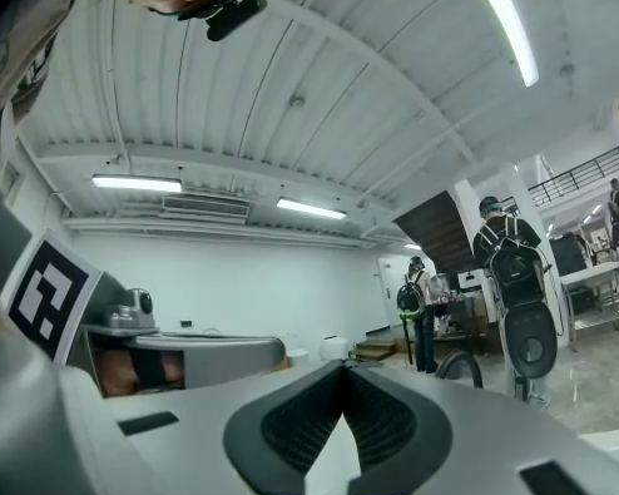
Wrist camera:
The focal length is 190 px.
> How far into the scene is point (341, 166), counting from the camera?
251.9 cm
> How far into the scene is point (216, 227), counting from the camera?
297.2 cm
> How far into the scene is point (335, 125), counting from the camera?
192.3 cm
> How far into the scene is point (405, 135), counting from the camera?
200.7 cm
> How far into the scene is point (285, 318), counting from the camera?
336.0 cm
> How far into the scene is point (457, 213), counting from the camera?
304.1 cm
